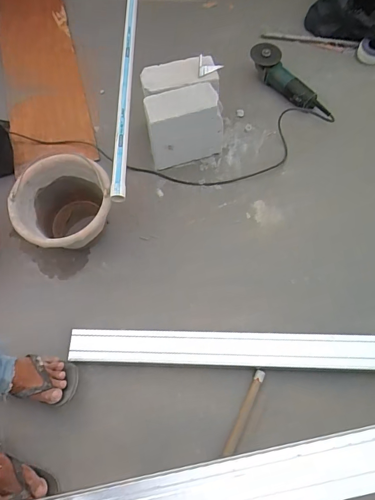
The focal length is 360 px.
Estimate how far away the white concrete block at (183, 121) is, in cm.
103.8
